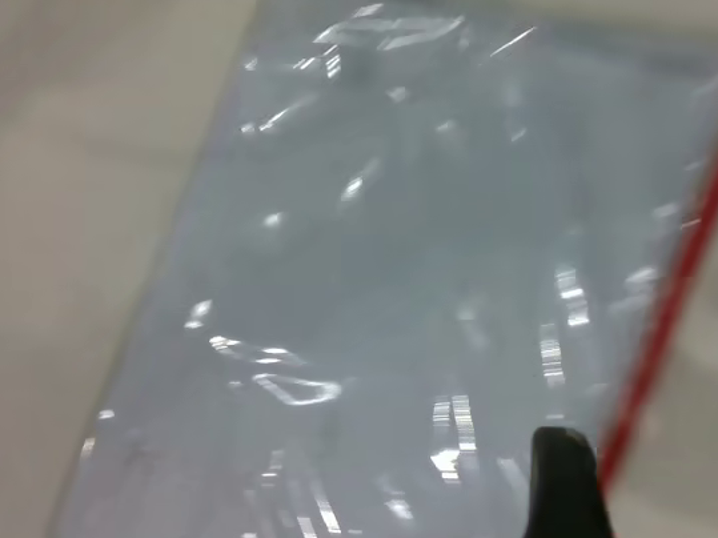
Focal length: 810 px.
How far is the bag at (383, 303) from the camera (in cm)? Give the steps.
Physical size ≈ 21.9 cm
Endpoints: (175, 220), (619, 399)
Size in the image = √((619 - 175)² + (399 - 220)²) = 479 px
Distance from the camera = focal length · physical size / size in the image = 810 · 21.9 / 479 = 37.0 cm
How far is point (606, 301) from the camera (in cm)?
32.5
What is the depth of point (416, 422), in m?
0.347
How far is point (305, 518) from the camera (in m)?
0.360
